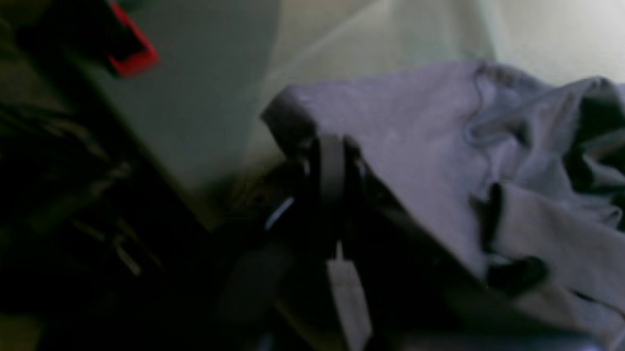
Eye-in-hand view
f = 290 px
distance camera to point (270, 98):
23 centimeters
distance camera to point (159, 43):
22 centimeters
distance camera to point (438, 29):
27 centimeters
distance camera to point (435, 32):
27 centimeters
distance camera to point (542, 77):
28 centimeters
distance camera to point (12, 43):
93 centimeters
